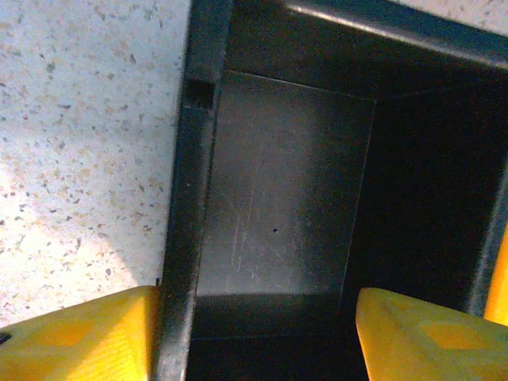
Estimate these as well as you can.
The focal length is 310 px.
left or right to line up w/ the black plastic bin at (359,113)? Right, that's it.
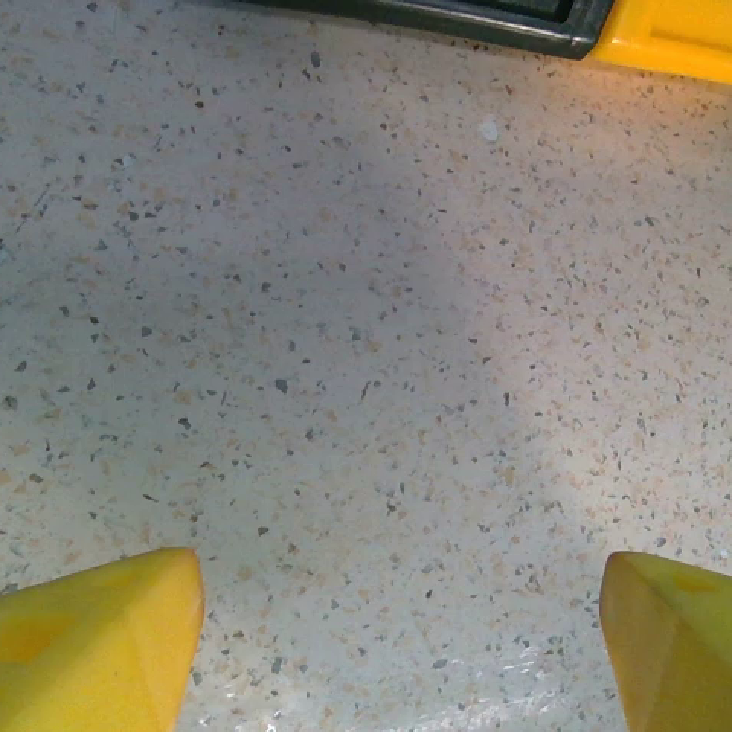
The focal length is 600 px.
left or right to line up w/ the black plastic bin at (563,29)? Right, that's it.
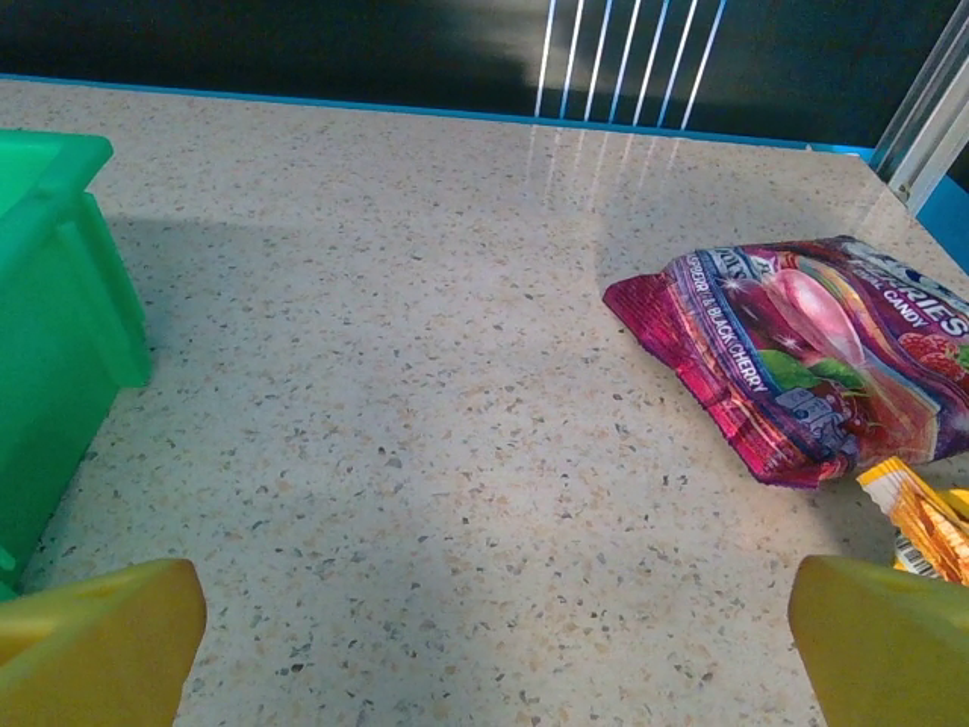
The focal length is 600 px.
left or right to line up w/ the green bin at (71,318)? Left, that's it.
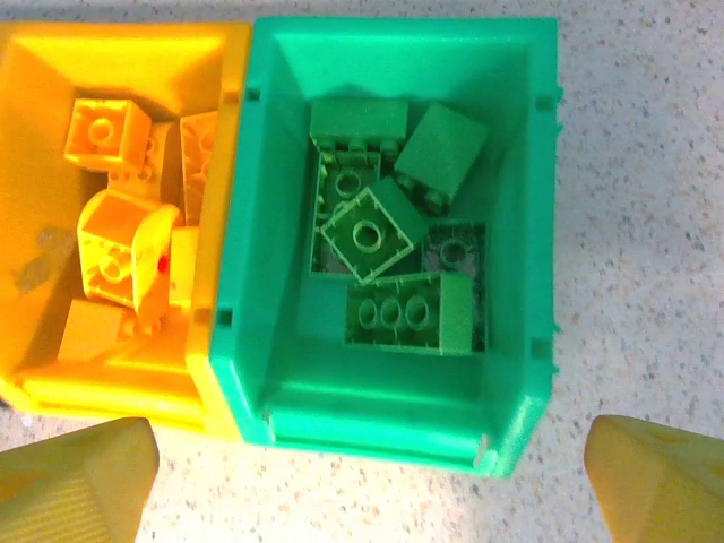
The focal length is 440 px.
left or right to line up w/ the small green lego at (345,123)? Left, that's it.
